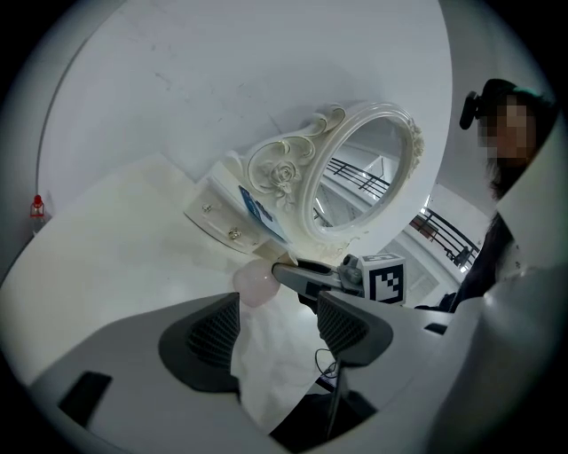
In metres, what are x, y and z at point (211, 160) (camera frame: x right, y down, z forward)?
(-0.179, -0.163, 0.292)

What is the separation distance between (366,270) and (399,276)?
49 mm

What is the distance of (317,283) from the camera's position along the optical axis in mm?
166

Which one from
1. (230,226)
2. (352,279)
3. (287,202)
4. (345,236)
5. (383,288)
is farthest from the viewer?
(345,236)

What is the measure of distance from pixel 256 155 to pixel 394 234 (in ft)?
4.105

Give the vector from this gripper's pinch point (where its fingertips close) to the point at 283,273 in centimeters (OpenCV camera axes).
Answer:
(-0.7, 1.5, 7.5)

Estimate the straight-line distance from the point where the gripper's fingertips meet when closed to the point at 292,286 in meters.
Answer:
0.075

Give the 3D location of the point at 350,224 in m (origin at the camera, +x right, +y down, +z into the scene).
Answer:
(0.332, -0.006, 0.622)

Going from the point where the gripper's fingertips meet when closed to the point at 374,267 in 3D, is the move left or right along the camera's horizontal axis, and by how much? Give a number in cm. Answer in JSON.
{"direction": "right", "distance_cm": 10.4}

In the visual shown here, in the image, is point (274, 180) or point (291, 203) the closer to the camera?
point (274, 180)

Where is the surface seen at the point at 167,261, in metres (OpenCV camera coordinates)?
(-0.142, 0.043, 0.131)

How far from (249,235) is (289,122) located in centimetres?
30.0

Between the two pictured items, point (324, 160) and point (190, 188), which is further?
point (324, 160)

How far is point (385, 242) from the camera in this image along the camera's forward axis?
95.5 cm

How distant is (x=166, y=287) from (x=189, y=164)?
0.965 feet

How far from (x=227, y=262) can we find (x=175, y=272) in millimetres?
103

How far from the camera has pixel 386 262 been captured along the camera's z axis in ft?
0.457

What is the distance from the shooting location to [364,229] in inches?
24.72

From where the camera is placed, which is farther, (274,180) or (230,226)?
(274,180)

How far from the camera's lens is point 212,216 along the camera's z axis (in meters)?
0.213

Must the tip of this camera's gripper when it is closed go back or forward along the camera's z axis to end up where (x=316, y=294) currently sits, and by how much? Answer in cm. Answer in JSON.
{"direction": "forward", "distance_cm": 5.4}

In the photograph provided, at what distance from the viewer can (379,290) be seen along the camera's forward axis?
13.6cm

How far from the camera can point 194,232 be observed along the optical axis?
0.204 metres

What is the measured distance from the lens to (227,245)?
0.833 ft

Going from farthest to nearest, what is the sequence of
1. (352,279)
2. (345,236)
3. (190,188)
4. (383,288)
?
(345,236)
(190,188)
(352,279)
(383,288)

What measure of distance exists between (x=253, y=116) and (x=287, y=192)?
217mm

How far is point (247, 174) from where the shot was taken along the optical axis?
0.977 feet
